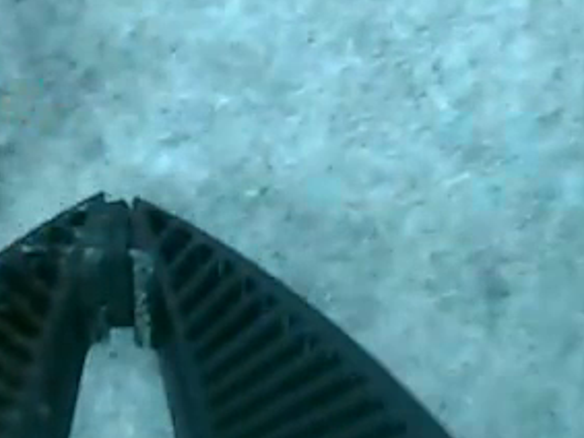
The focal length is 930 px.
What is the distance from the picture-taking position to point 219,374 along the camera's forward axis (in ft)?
0.330

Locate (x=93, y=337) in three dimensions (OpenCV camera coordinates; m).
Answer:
(-0.026, 0.015, 0.123)

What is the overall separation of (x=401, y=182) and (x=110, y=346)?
1.84 inches

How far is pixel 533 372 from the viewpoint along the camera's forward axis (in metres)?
0.146

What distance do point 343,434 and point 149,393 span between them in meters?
0.050

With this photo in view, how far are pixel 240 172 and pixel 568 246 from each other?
0.049 metres

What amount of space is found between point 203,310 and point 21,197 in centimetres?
3.4

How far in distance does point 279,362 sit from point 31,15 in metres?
0.055

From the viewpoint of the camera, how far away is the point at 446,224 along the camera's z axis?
0.136 metres

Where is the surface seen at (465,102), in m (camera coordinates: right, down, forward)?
(0.024, -0.016, 0.131)

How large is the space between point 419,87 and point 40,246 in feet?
0.180

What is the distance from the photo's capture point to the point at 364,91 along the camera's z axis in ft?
0.420

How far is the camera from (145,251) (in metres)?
0.117

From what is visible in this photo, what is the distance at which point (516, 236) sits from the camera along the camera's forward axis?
0.455 ft

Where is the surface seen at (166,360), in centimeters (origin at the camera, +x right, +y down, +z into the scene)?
(-1.5, 1.6, 11.2)

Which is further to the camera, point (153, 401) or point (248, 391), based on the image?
point (153, 401)

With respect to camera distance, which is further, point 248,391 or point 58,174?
point 58,174

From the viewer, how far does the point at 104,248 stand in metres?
0.118

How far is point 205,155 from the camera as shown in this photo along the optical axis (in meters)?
0.127

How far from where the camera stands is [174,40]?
0.122m
